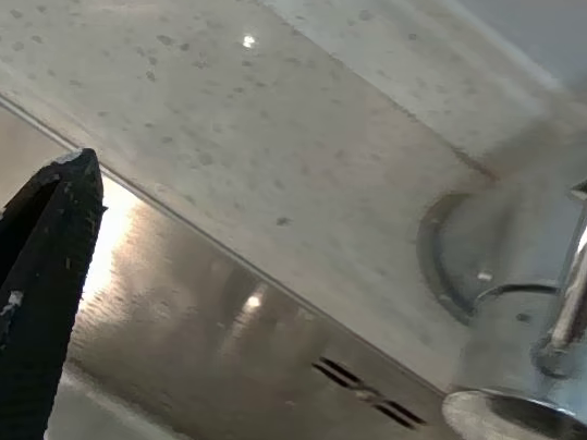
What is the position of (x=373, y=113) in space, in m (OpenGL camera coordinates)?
(0.031, 0.041, -0.273)

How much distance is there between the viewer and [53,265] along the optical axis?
97 millimetres

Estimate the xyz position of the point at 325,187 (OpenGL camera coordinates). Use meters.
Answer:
(0.012, 0.012, -0.255)

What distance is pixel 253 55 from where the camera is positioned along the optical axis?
264 mm

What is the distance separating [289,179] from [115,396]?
0.217 m

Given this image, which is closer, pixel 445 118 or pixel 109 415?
pixel 445 118

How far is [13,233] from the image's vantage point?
96 mm

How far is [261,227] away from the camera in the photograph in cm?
24.2

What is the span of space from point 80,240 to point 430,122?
0.195 metres

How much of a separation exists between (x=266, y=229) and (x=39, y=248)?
0.151 m

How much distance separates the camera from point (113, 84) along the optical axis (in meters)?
0.239

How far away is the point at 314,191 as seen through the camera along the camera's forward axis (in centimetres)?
25.4

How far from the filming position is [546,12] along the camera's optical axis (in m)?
0.243

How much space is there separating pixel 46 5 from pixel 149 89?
45mm

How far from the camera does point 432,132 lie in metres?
0.277

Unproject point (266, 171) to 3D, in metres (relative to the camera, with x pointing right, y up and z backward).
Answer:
(-0.009, 0.017, -0.250)

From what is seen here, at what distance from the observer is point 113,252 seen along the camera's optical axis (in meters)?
0.267

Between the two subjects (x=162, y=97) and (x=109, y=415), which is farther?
(x=109, y=415)

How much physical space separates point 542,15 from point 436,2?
1.53 inches

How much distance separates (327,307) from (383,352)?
2.6 centimetres

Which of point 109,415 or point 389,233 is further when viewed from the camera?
point 109,415
